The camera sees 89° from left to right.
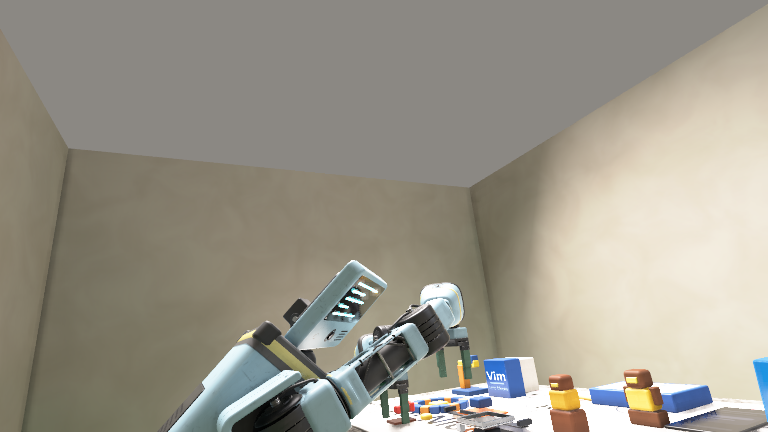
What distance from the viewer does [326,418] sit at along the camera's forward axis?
0.651 m

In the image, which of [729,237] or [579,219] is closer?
[729,237]

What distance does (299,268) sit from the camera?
3199 mm

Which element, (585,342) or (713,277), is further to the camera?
(585,342)

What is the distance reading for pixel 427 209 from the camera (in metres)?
3.940

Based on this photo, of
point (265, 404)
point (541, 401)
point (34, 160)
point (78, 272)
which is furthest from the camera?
point (78, 272)

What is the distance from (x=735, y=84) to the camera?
217.8 cm

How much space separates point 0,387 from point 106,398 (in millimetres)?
584

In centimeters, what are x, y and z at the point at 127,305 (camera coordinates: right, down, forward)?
(-171.7, 59.9, 262.6)

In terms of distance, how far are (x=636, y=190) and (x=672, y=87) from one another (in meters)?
0.670

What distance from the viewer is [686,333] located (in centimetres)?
233.4

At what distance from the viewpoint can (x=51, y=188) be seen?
8.165 feet

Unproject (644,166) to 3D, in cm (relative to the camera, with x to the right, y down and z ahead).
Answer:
(172.8, -32.8, 260.1)

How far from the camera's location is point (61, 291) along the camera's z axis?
250.1 centimetres

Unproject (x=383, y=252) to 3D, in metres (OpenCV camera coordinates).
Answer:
(-0.005, 0.333, 3.575)

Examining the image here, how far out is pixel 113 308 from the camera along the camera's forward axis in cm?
258.8

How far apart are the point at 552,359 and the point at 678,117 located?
6.506ft

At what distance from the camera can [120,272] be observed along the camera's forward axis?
2668 millimetres

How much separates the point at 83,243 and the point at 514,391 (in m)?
2.799

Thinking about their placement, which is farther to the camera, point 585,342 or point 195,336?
point 585,342

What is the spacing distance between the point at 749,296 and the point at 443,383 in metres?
2.209

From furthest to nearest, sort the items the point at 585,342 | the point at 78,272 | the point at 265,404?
the point at 585,342, the point at 78,272, the point at 265,404

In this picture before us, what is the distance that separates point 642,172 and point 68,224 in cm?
385.0
